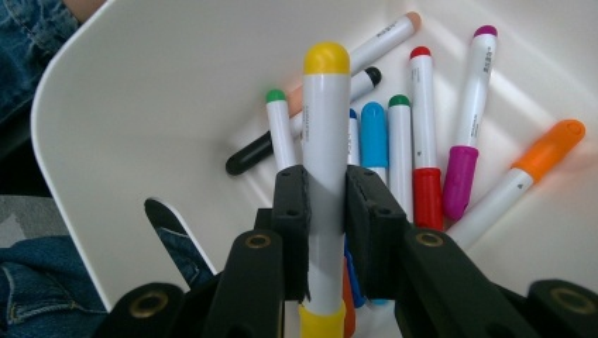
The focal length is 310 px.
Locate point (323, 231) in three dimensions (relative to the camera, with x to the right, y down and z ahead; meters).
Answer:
(0.008, 0.019, 0.093)

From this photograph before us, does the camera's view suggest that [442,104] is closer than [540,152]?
No

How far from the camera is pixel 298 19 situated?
0.599ft

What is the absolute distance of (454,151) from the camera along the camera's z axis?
0.201m

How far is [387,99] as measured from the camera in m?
0.227

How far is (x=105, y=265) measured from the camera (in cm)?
10.2

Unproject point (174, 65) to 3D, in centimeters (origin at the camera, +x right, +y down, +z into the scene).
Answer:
(-6.2, -5.1, 15.2)

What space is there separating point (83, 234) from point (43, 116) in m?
0.050

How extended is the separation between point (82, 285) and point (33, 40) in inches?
8.05

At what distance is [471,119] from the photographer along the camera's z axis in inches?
7.96

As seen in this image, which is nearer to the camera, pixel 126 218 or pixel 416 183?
pixel 126 218

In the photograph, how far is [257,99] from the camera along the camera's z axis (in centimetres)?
21.9

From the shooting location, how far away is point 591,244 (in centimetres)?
18.9

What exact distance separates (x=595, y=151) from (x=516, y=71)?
0.230 feet

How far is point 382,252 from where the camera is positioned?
0.073m

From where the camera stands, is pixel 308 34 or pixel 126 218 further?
pixel 308 34

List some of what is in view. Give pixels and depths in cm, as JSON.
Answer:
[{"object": "yellow cap", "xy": [327, 59], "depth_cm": 8.5}]

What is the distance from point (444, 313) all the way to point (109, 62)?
14.6cm
